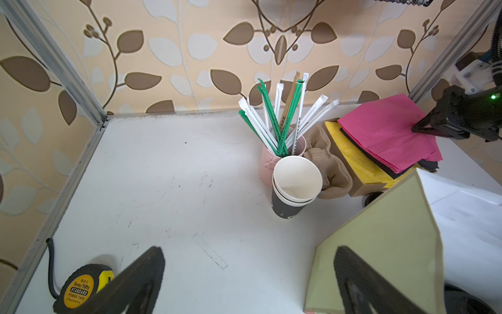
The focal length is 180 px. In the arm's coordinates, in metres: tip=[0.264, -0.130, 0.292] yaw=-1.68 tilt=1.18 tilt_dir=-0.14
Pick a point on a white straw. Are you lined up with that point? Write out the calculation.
White straw: pixel (323, 97)
Spot straight below the gripper: (236, 300)
Offset right in the image ≈ 0.156 m
Offset up in the image ≈ 0.289 m
Image right, in the arm's axes = (cos(yaw), sin(yaw)) = (cos(-1.68), sin(-1.68)) = (-0.109, -0.994)
Image up, in the arm's axes = (-sin(yaw), cos(yaw)) = (0.994, -0.109)
Move = offset right × image right + offset up × image up = 0.156 × (-0.109, -0.994) + 0.289 × (0.994, -0.109) = (0.270, -0.187) m
Target = tip + move = (0.264, -0.130) + (0.270, -0.187) = (0.534, -0.317) m
Distance to move = √(0.270² + (-0.187)²) = 0.328 m
Lined up (within 0.02 m)? 0.328 ≥ 0.02, so no
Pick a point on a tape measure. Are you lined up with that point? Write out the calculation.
Tape measure: pixel (93, 276)
Spot straight below the gripper: (236, 300)
Offset right in the image ≈ -0.241 m
Offset up in the image ≈ 0.030 m
Image right, in the arm's axes = (cos(yaw), sin(yaw)) = (cos(-1.68), sin(-1.68)) = (-0.109, -0.994)
Image up, in the arm's axes = (-sin(yaw), cos(yaw)) = (0.994, -0.109)
Move = offset right × image right + offset up × image up = -0.241 × (-0.109, -0.994) + 0.030 × (0.994, -0.109) = (0.056, 0.236) m
Target = tip + move = (0.264, -0.130) + (0.056, 0.236) = (0.320, 0.106) m
Distance to move = √(0.056² + 0.236²) = 0.243 m
Lined up (within 0.02 m)? 0.243 ≥ 0.02, so no
